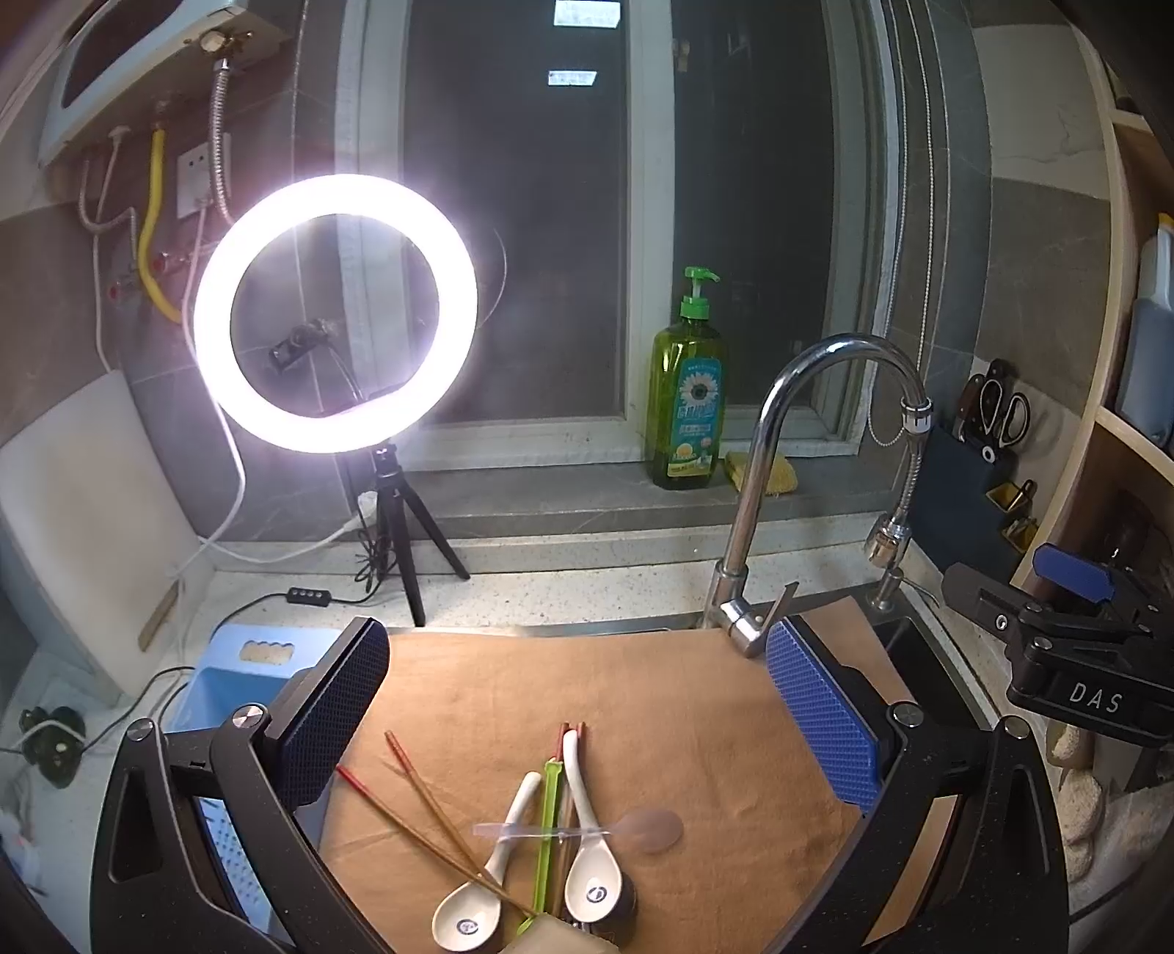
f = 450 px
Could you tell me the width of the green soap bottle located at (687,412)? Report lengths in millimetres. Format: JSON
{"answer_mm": 93}
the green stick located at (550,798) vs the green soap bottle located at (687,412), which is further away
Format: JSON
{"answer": "green soap bottle"}
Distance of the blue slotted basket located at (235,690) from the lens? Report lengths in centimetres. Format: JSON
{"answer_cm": 32.7}
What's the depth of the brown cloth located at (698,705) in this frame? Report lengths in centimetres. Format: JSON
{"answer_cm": 36.1}
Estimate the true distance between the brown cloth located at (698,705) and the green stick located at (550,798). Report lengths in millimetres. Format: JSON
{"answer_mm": 154}
